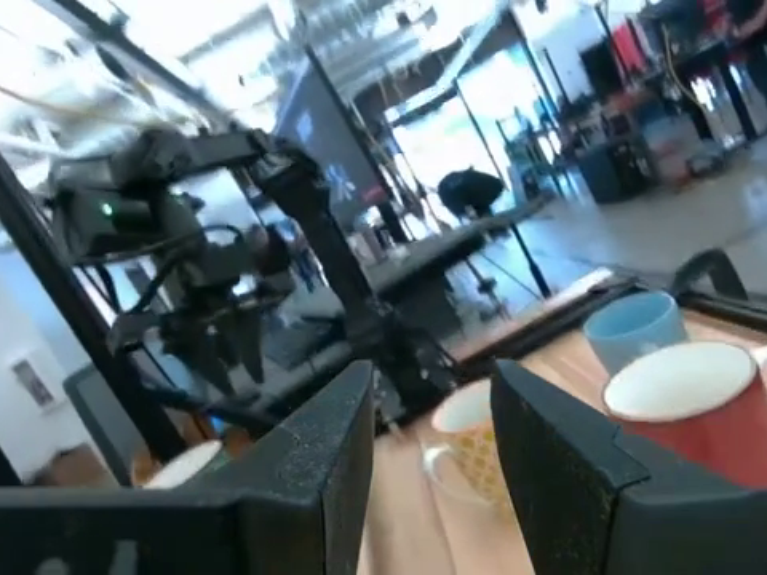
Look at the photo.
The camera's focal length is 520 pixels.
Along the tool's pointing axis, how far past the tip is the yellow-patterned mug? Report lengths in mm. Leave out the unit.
273

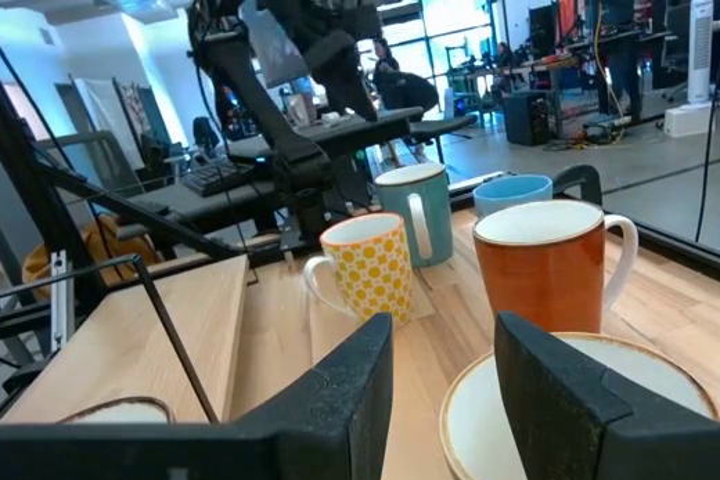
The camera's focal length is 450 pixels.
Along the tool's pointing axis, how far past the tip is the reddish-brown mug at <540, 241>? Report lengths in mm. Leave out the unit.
188

